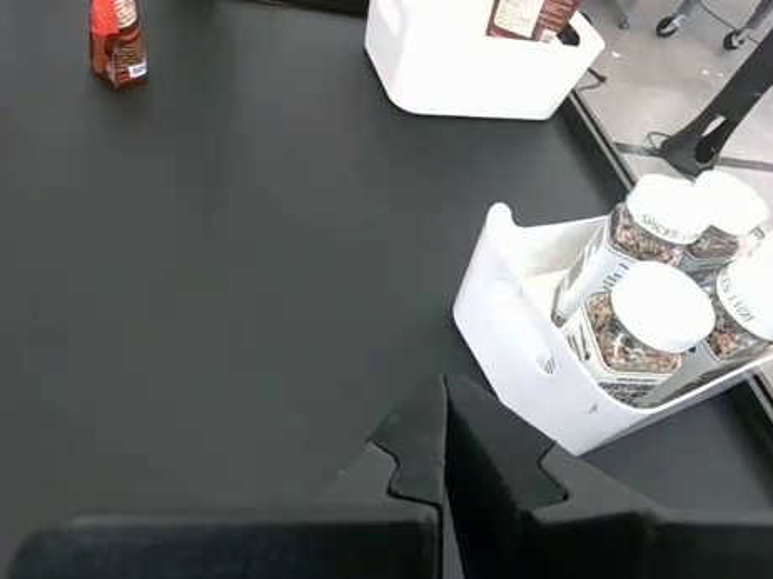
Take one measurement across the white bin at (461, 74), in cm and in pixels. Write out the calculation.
Actual size ≈ 20.3 cm
Opposite edges: (370, 53), (590, 64)
Size in pixels = √((590 − 370)² + (64 − 53)²) = 220 px
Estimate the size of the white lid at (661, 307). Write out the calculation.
Actual size ≈ 4.3 cm
Opposite edges: (626, 272), (695, 341)
Size in pixels = √((695 − 626)² + (341 − 272)²) = 98 px
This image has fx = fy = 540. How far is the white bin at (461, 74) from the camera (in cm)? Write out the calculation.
Distance from the camera = focal length × actual size ÷ size in pixels = 540 × 20.3 ÷ 220 = 49.8 cm
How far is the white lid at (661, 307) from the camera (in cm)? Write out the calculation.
Distance from the camera = focal length × actual size ÷ size in pixels = 540 × 4.3 ÷ 98 = 23.7 cm
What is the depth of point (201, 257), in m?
0.330
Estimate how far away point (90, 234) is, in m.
0.318
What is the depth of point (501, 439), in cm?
7.5
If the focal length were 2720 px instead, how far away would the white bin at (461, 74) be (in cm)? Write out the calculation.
Distance from the camera = focal length × actual size ÷ size in pixels = 2720 × 20.3 ÷ 220 = 251.0 cm
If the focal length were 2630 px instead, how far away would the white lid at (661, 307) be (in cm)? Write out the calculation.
Distance from the camera = focal length × actual size ÷ size in pixels = 2630 × 4.3 ÷ 98 = 115.4 cm
